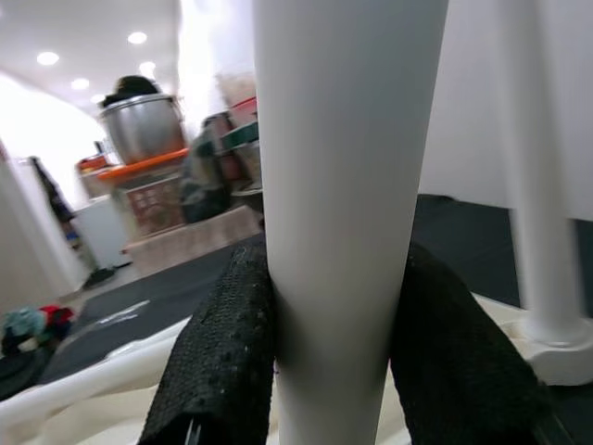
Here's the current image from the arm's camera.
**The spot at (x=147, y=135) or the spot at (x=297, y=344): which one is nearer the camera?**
The spot at (x=297, y=344)

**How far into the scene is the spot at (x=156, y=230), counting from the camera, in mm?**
1189mm

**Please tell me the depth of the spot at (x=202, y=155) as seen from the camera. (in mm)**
1220mm

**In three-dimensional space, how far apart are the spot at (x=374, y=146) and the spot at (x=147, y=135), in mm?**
1246mm

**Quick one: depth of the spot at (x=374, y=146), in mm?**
60mm

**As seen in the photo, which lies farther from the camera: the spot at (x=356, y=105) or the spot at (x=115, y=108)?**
The spot at (x=115, y=108)

